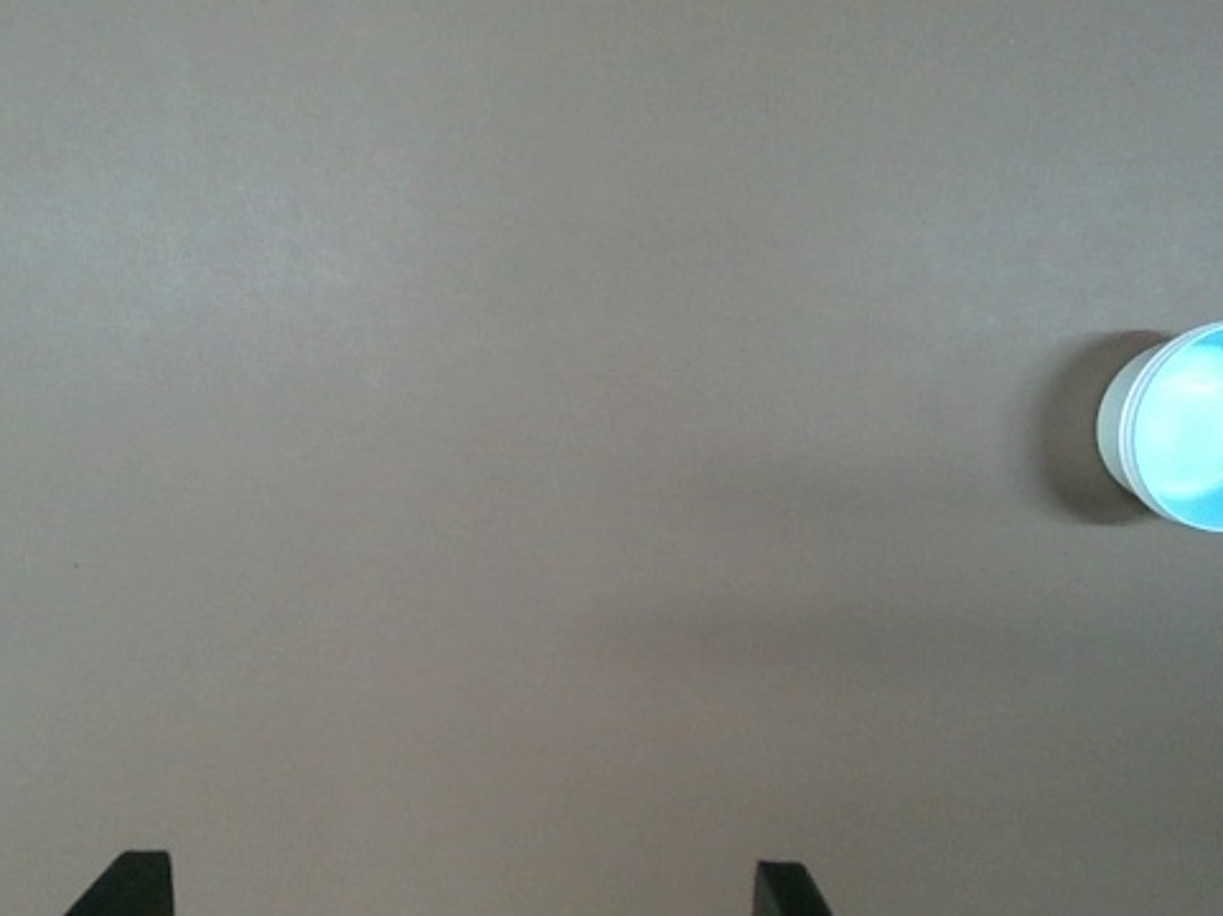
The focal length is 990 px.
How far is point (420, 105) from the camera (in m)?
0.57
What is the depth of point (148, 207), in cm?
58.5
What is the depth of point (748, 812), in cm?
65.2
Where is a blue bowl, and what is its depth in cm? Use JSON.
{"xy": [1216, 418], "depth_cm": 59.2}
